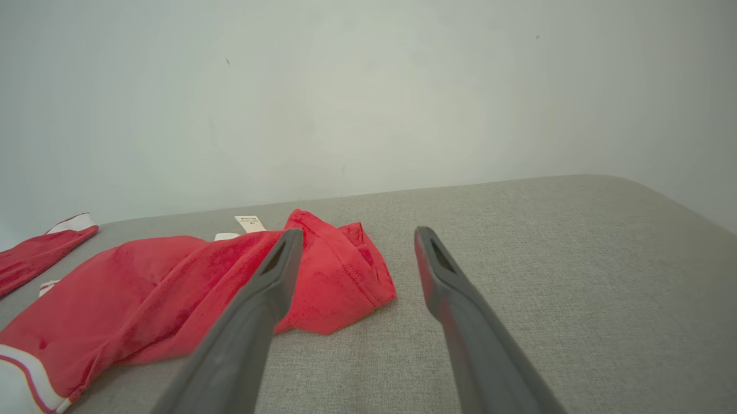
Tell me how far into the scene the garment at (x=190, y=287) sits, measured from the camera. Use meters. Number only. 0.234
From the camera, how far is the spot at (x=373, y=52)? Use meters. Number only. 0.500
Taking the spot at (x=335, y=278) as the closer one, how much farther is the spot at (x=159, y=129)? Use meters. Number only. 0.393
